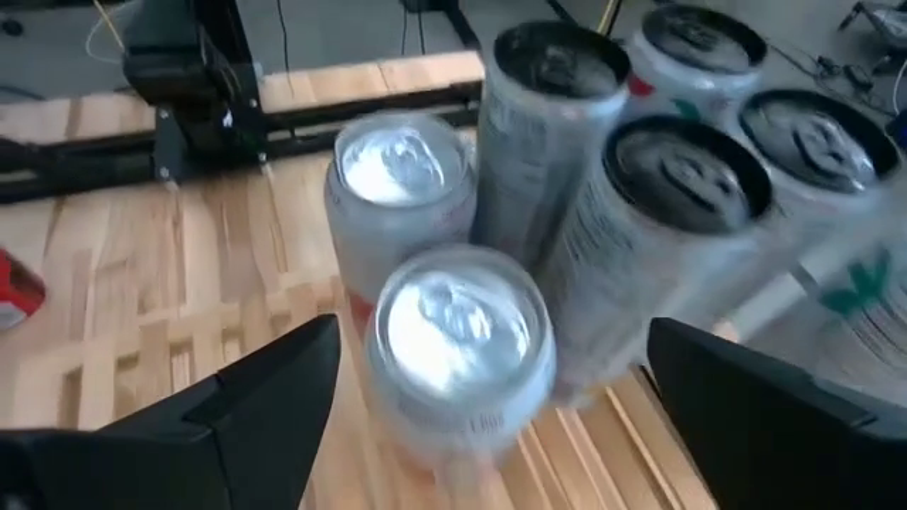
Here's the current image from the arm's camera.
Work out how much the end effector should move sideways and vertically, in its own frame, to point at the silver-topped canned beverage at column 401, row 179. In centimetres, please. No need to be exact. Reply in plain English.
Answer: It's 3cm left and 2cm up.
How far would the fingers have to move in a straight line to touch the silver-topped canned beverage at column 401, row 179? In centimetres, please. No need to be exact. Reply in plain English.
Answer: 9cm.
